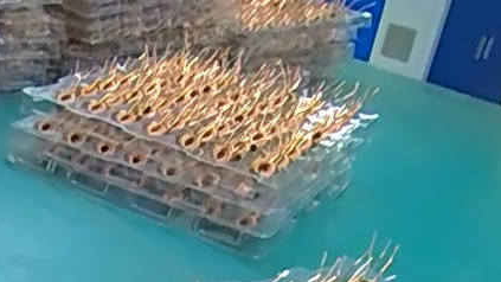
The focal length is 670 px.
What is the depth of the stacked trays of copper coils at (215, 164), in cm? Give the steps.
Endpoints: (23, 89), (344, 186)
Real size ≈ 36.2 cm
Apparent size = √((344 - 23)² + (186 - 89)²) = 335 px
Depth = focal length × real size / apparent size = 670 × 36.2 / 335 = 72.4 cm
